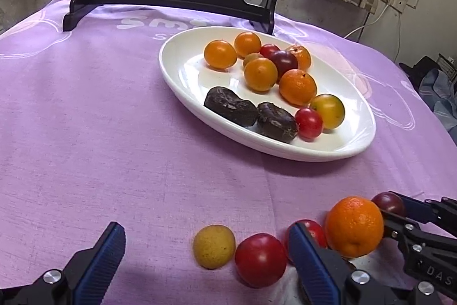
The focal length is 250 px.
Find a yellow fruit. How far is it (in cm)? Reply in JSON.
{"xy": [213, 245], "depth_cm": 13.6}
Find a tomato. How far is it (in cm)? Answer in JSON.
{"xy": [260, 257], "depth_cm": 13.2}
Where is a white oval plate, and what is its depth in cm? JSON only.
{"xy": [192, 71], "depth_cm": 27.5}
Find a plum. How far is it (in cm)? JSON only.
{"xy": [388, 204], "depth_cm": 16.9}
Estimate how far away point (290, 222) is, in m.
0.18
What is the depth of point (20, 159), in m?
0.16
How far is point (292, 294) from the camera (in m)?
0.14
